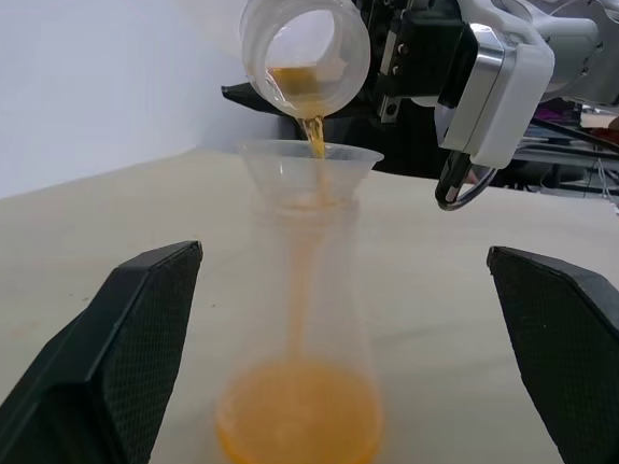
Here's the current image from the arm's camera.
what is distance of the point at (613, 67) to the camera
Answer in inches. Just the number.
9.3

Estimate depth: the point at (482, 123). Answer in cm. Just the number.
15.7

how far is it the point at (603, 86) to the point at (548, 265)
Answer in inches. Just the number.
9.0

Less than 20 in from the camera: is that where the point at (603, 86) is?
yes

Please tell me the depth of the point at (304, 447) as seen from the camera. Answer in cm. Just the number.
22.2

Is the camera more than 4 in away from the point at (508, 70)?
yes

